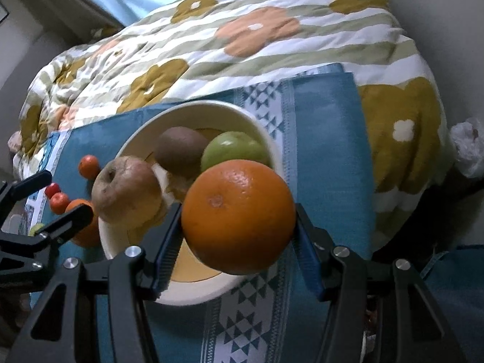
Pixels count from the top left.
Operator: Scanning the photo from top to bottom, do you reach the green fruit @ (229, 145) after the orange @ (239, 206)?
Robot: No
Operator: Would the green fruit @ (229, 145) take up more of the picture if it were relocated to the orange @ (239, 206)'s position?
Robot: Yes
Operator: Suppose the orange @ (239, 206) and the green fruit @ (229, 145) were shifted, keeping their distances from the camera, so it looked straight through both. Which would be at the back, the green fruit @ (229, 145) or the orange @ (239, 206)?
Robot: The green fruit
